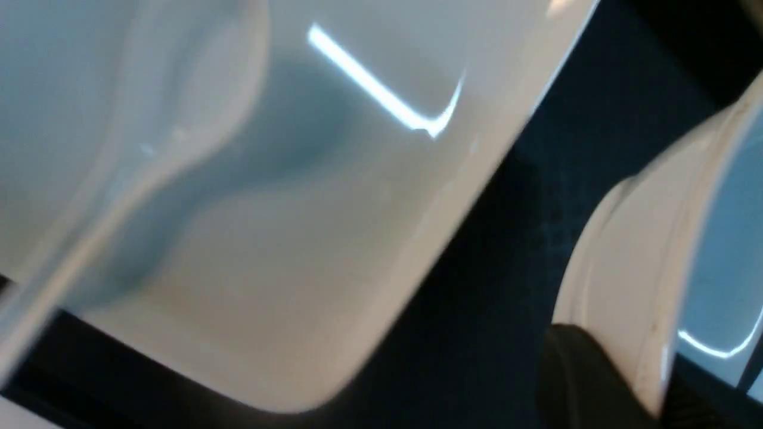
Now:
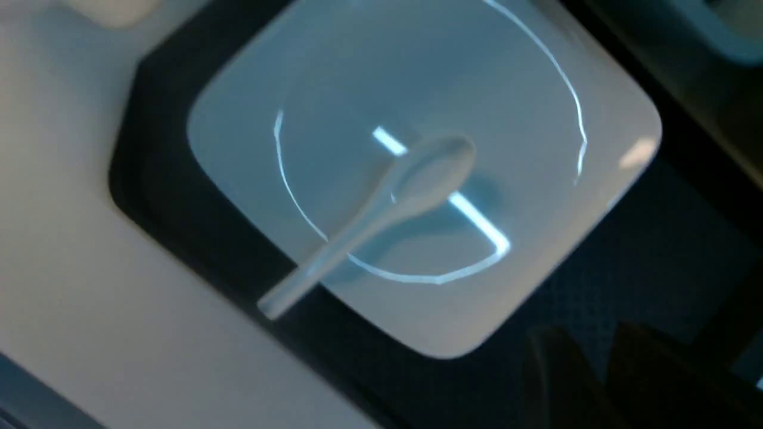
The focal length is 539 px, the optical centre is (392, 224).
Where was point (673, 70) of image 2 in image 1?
out of view
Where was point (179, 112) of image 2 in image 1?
out of view
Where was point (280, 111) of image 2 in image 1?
out of view
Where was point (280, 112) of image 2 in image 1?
out of view
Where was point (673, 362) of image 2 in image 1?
on the gripper
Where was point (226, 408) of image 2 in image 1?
out of view
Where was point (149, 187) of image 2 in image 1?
out of view
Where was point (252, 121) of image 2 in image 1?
out of view
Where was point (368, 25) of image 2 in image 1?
out of view
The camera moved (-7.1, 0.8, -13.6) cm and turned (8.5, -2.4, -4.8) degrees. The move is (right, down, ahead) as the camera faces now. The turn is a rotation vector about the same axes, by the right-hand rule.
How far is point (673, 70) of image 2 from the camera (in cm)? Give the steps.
In image 1: out of view, so can't triangulate
Estimated depth: about 38.7 cm
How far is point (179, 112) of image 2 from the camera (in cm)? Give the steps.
In image 1: out of view, so can't triangulate
Estimated depth: about 32.8 cm
